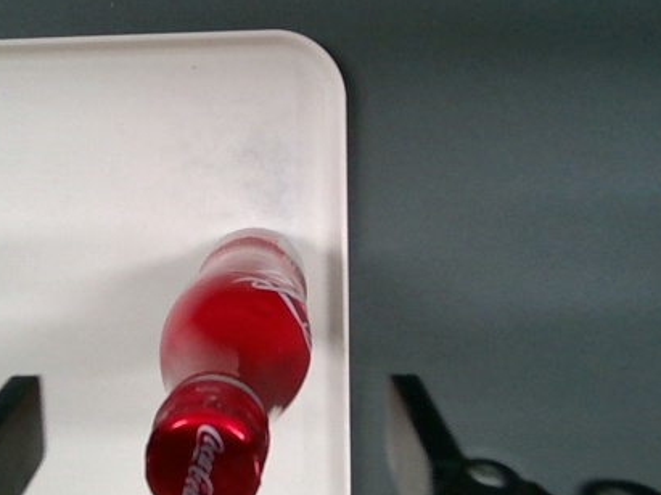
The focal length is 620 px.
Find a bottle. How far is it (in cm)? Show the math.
Pixel: (237, 330)
Opposite edges: (160, 366), (301, 384)
Size in pixels = √((301 − 160)² + (384 − 366)²) = 142 px
Physical size ≈ 4.5 cm
Distance from the camera = focal length × physical size / size in pixels = 620 × 4.5 / 142 = 19.6 cm
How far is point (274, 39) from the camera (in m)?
0.308
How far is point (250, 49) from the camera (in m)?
0.311
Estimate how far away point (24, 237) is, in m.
0.323
